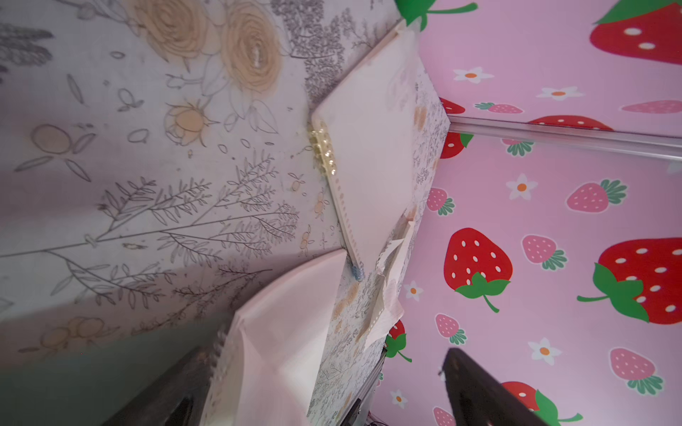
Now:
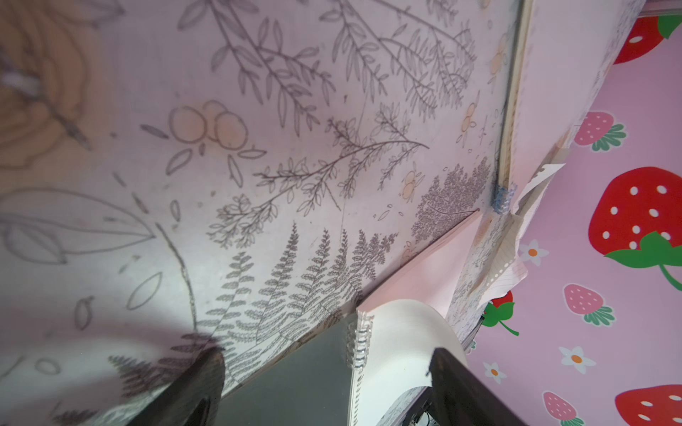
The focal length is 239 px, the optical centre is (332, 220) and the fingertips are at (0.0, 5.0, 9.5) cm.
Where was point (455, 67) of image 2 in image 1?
[281, 223]
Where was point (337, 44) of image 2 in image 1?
[174, 254]
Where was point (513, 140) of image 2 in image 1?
[350, 239]
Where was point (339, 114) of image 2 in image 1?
[182, 284]
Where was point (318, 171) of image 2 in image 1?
[168, 320]
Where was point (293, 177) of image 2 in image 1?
[145, 331]
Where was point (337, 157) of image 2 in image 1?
[184, 306]
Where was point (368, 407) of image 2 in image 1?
out of view
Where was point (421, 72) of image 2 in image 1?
[250, 238]
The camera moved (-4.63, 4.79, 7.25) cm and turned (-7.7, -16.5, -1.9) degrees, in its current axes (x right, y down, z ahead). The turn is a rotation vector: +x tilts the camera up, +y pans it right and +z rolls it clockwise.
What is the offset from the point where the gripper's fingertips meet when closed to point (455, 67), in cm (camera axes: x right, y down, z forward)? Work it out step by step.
Same point in image 1: (281, 223)
Lens distortion: small
Corrected for the turn = (281, 223) rotated by (7.7, 16.5, 1.9) degrees = (351, 190)
Shift in y = 190 - 67 = 123 px
Pixels from centre = 190 - 220 = -30 px
Depth = (focal length * move down - pixels from centre * move ahead) / shift = (239 * 4.79 - (-30) * 7.25) / 123 = (1144.81 - (-217.5)) / 123 = 1362.31 / 123 = 11.1 cm
Right of the camera ~ 5.7 cm
Down from the camera ~ -6.7 cm
From the fingertips = (right, down, depth) - fingertips = (5.7, -6.7, 11.1) - (0.0, 5.0, 9.5) = (5.7, -11.7, 1.6) cm
Between the fingers? no
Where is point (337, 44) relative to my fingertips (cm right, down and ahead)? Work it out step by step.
Same point in image 1: (174, 254)
Lens distortion: small, but non-square pixels can throw off triangulation
Depth ~ 7.6 cm
Right of the camera ~ 0.2 cm
Down from the camera ~ -5.3 cm
From the fingertips = (right, down, depth) - fingertips = (0.2, -5.3, 7.6) - (0.0, 5.0, 9.5) = (0.2, -10.3, -1.9) cm
Between the fingers? no
